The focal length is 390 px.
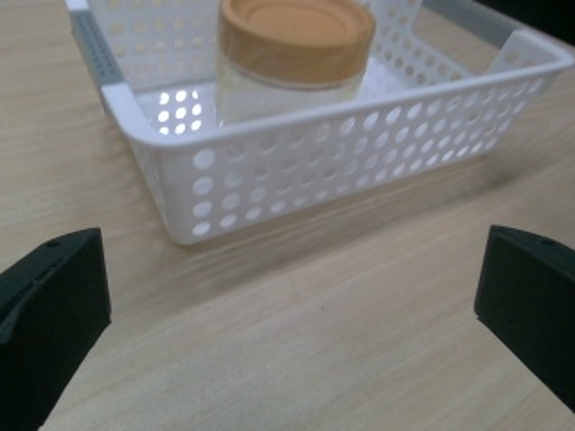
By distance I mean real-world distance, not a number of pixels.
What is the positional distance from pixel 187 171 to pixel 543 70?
0.673 ft

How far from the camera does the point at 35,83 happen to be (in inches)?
10.59

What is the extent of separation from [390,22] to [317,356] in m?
0.292

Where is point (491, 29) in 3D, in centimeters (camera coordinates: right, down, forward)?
(13.7, -12.6, 27.5)

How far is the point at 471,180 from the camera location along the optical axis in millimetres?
274

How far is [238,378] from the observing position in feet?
0.524

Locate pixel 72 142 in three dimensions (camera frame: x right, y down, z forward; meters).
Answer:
(-0.135, -0.046, 0.234)

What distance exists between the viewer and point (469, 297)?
0.684ft

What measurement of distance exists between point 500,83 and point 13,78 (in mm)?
319

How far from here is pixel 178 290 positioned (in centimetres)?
18.0

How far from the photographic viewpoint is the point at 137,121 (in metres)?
0.139

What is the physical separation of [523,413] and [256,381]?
4.46 inches

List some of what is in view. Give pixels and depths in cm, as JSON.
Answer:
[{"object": "basket", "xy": [340, 171], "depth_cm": 20.8}, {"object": "jar", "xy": [295, 61], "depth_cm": 17.5}]

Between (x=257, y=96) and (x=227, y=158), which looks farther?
(x=257, y=96)

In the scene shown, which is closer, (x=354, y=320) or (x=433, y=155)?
(x=354, y=320)

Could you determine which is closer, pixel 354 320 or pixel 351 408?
pixel 351 408

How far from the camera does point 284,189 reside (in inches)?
7.72

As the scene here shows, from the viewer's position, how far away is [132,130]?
0.135 meters
